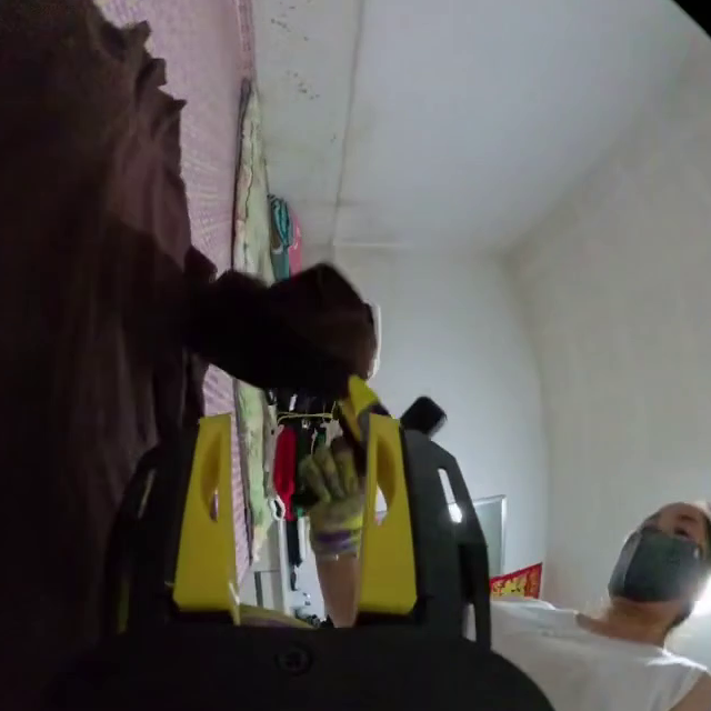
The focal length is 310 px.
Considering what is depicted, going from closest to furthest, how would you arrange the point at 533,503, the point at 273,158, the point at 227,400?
the point at 227,400 → the point at 273,158 → the point at 533,503

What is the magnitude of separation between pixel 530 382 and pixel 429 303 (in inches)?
50.01

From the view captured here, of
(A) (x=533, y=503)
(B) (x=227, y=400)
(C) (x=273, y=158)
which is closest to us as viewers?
(B) (x=227, y=400)

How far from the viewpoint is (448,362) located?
9.006 ft

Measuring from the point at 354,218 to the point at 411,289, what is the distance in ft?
2.66

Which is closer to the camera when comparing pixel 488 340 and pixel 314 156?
pixel 314 156

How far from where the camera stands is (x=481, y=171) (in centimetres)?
209.5

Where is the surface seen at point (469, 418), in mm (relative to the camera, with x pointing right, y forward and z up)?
(1016, 2648, -521)

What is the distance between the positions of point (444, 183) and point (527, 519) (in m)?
2.99

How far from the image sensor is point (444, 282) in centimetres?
297.4

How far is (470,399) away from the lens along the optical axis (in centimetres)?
269.7

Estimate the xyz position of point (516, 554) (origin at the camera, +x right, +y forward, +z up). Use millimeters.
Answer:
(1633, 2414, -1808)

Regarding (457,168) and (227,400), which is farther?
(457,168)

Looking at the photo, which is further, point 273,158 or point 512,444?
point 512,444

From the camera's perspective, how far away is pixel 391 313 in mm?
2763

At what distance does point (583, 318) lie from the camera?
2407 millimetres

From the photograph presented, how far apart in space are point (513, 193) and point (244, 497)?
2.86 metres

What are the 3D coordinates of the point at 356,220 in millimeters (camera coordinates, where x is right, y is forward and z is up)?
(28, 2561, 1140)

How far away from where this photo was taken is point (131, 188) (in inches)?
11.56

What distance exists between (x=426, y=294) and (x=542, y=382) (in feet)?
4.85

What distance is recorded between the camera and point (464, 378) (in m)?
2.74

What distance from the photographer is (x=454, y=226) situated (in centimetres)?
271.2

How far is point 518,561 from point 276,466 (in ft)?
9.30
